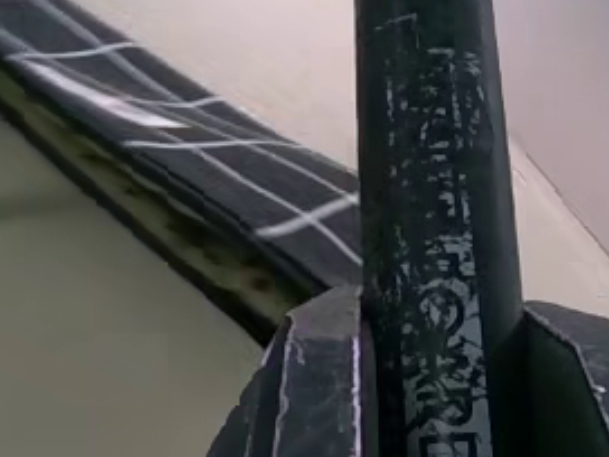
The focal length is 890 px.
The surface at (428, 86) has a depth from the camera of ten centimetres.
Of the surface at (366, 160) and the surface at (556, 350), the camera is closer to the surface at (556, 350).
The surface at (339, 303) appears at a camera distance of nine centimetres.
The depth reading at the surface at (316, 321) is nine centimetres.
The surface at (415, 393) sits eight centimetres from the camera.
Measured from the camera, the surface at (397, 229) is nine centimetres away.
